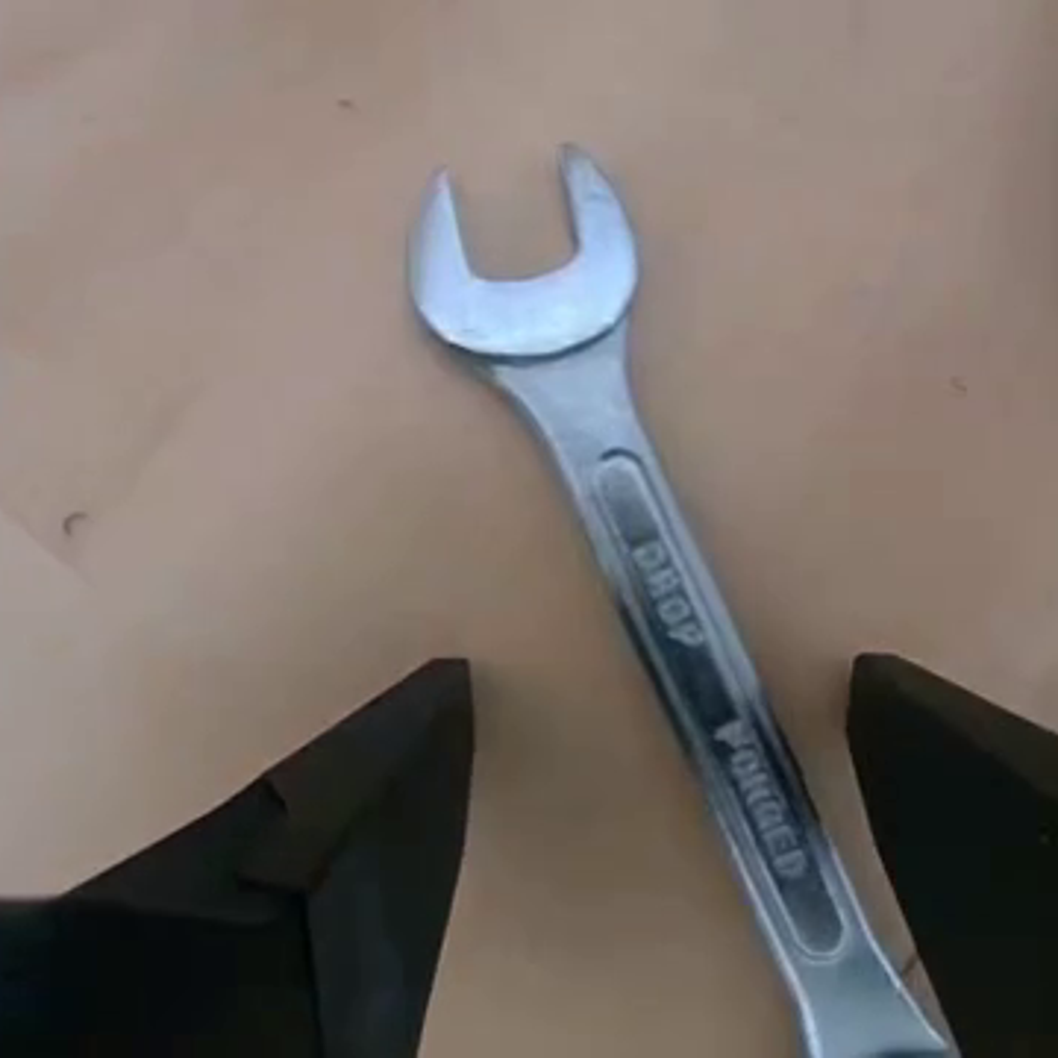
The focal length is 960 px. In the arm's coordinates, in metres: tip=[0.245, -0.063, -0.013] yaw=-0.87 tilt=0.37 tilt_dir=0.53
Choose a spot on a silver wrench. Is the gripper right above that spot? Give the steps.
Silver wrench: pixel (624, 559)
Where the gripper would land: (662, 703)
Offset right in the image ≈ -0.004 m
Offset up in the image ≈ 0.017 m
Image right, in the arm's axes = (cos(yaw), sin(yaw)) = (cos(-0.87), sin(-0.87)) = (0.645, -0.764)
Image up, in the arm's axes = (-sin(yaw), cos(yaw)) = (0.764, 0.645)
Move = offset right · image right + offset up · image up = -0.004 · (0.645, -0.764) + 0.017 · (0.764, 0.645) = (0.010, 0.014) m
Target = tip + move = (0.245, -0.063) + (0.010, 0.014) = (0.255, -0.049) m
Distance to move = √(0.010² + 0.014²) = 0.017 m
Lined up (within 0.02 m)? 0.017 < 0.02, so yes
